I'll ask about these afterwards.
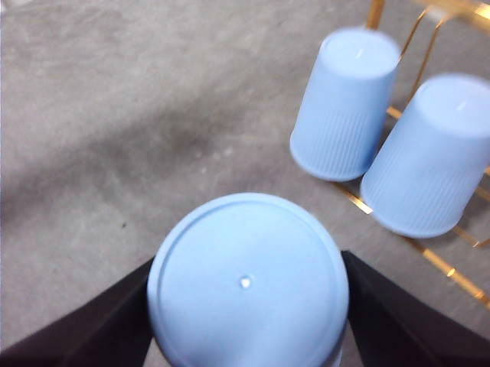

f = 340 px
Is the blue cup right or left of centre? Right
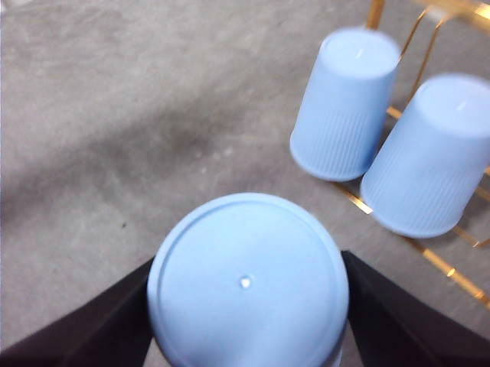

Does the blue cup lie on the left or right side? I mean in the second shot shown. Right
